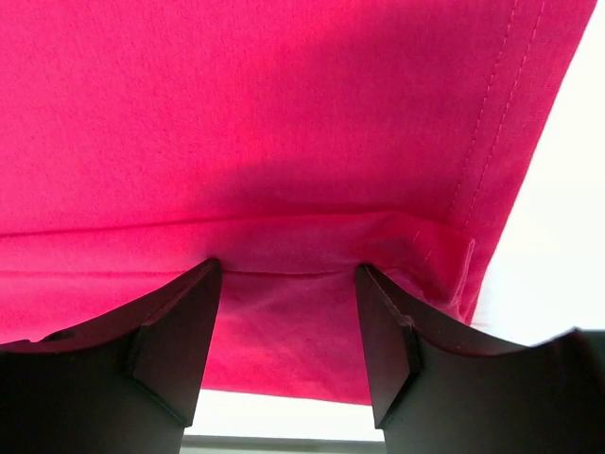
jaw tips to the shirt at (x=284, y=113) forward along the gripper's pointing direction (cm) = 2.2
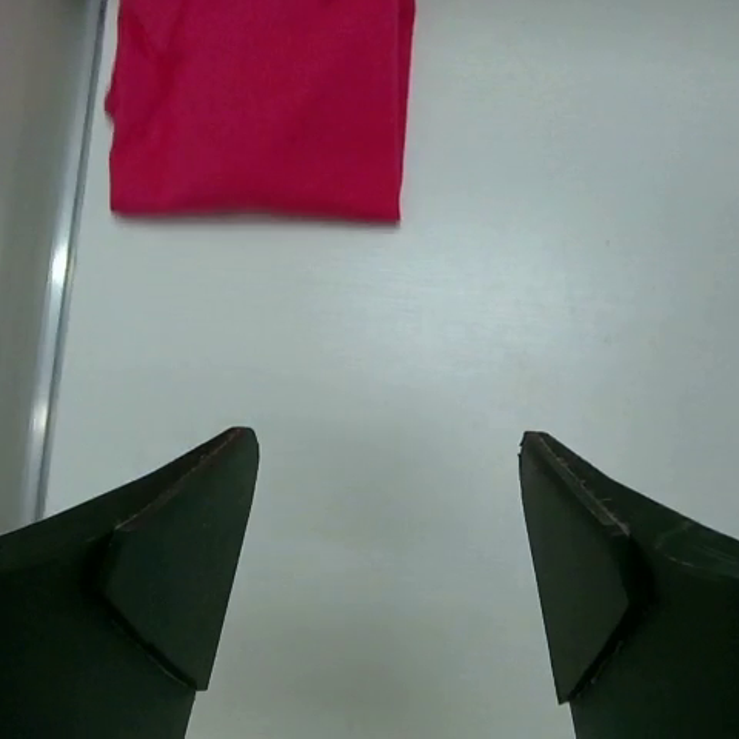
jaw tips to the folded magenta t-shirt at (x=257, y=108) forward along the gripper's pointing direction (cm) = 35.5
